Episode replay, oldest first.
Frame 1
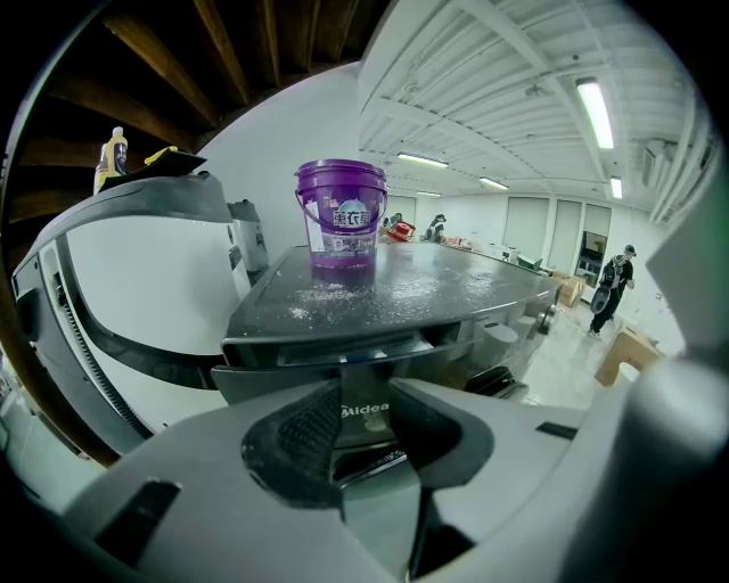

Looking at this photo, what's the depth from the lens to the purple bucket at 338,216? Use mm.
Roughly 264 millimeters.
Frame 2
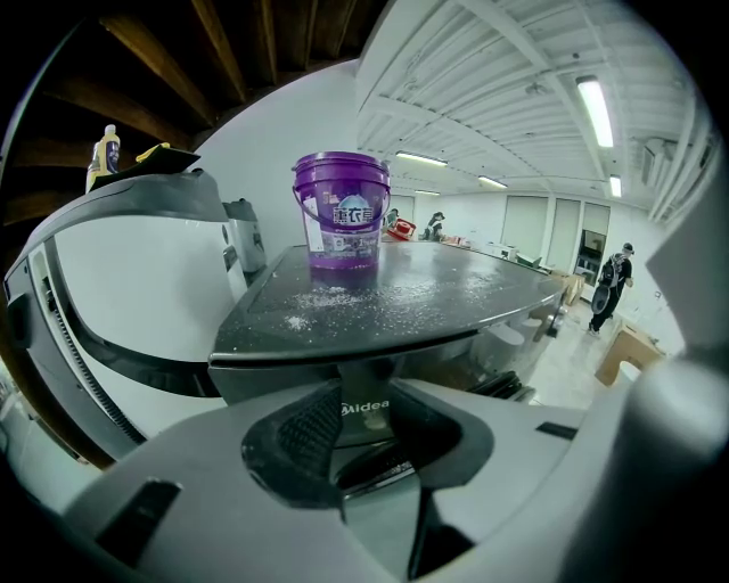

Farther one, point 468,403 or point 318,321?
Point 318,321.
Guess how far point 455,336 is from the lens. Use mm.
The depth is 128 millimeters.
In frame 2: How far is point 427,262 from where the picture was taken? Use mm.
I'd estimate 342 millimeters.
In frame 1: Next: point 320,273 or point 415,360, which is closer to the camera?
Point 415,360 is nearer.
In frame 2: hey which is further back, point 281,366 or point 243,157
Point 243,157 is the more distant one.
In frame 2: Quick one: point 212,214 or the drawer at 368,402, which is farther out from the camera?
Point 212,214, it's more distant.
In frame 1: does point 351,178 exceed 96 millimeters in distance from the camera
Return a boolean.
true
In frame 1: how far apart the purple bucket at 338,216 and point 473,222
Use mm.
Approximately 6486 millimeters.
